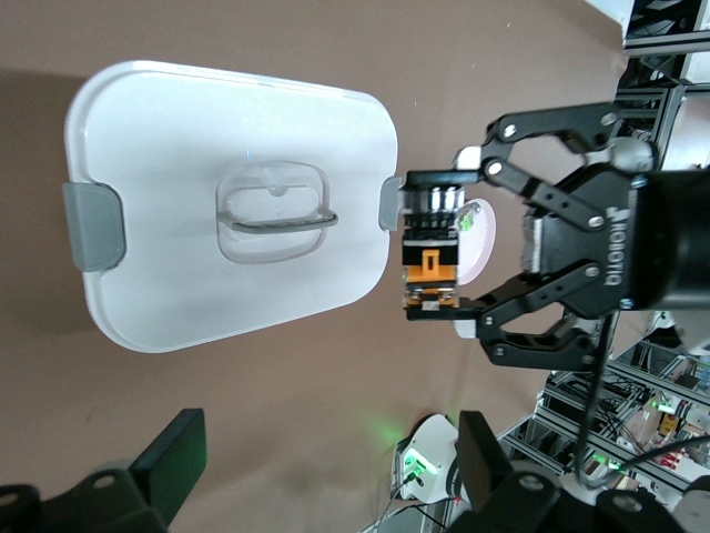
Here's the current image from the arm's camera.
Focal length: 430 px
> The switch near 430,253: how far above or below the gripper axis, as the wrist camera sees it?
Up: 6.5 centimeters.
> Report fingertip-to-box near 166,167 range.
26.3 centimeters.
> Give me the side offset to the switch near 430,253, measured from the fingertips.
Right: 5.0 centimeters.
